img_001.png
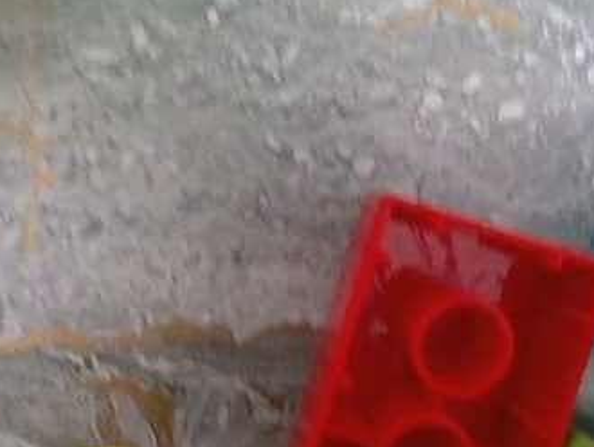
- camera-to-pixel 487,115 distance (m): 0.108
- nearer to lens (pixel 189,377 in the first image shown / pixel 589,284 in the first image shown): pixel 589,284 in the first image shown
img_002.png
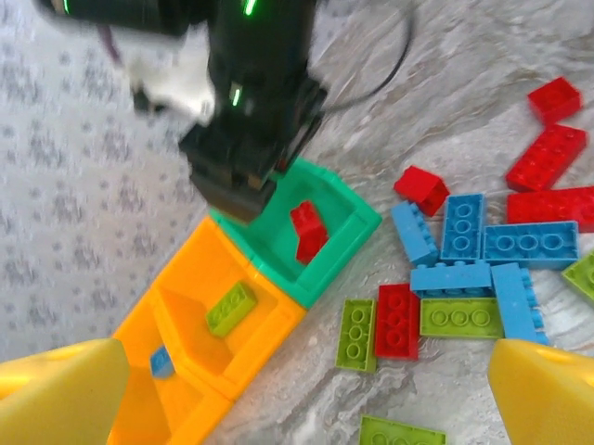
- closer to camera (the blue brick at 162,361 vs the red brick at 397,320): red brick
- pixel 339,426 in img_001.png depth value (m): 0.087
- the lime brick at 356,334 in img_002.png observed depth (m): 0.339
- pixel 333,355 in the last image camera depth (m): 0.360
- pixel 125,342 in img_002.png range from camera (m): 0.469
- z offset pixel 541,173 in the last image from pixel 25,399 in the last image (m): 0.241
